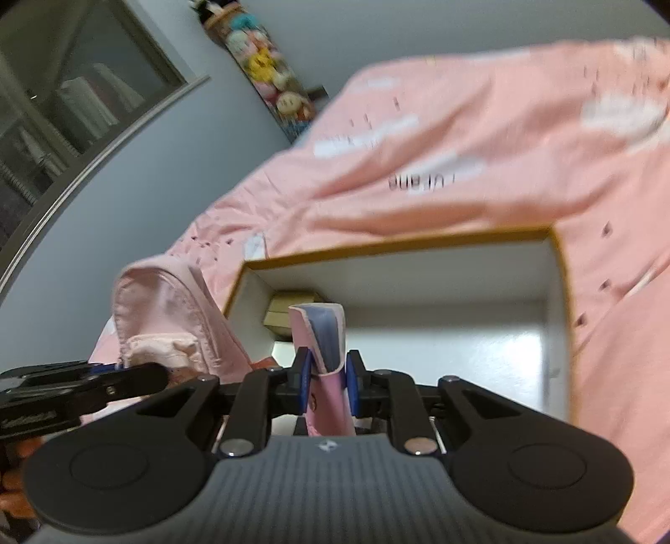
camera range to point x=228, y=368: 16.1 centimeters
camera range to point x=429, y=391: 9.0 centimeters
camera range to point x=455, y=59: 74.5 centimeters
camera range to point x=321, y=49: 152.5 centimeters
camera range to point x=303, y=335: 13.2 centimeters
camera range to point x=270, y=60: 153.0 centimeters
